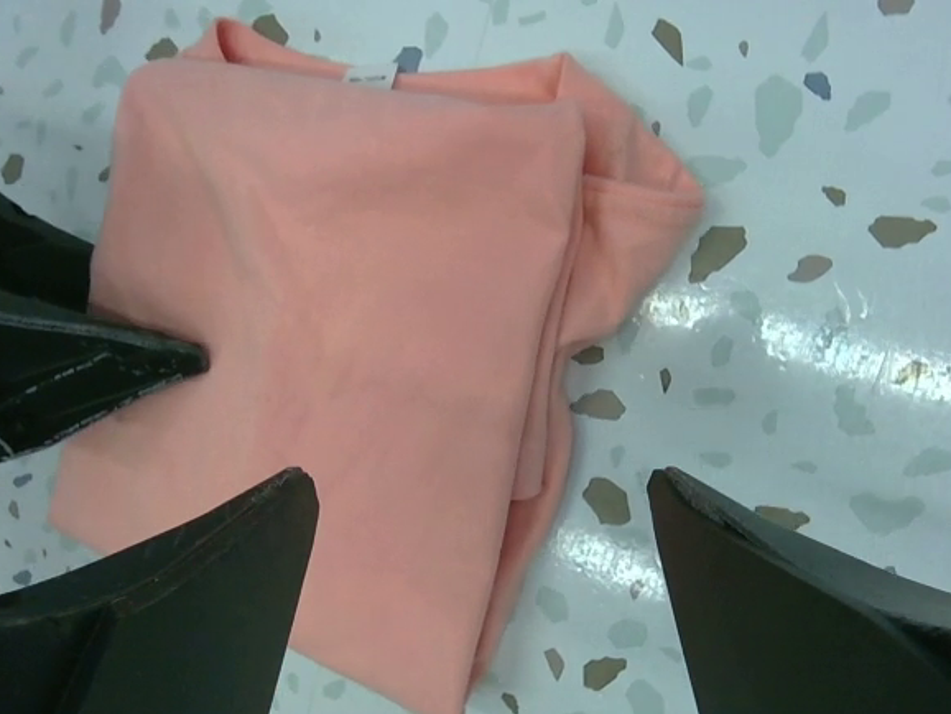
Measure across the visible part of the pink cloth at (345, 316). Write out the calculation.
Physical size ≈ 21.9 cm
Edge pixels: (109, 206), (570, 421)
Size in the image = √((570 - 109)² + (421 - 206)²) = 509 px
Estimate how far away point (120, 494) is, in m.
0.30
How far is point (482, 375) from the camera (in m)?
0.24
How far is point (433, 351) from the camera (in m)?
0.24
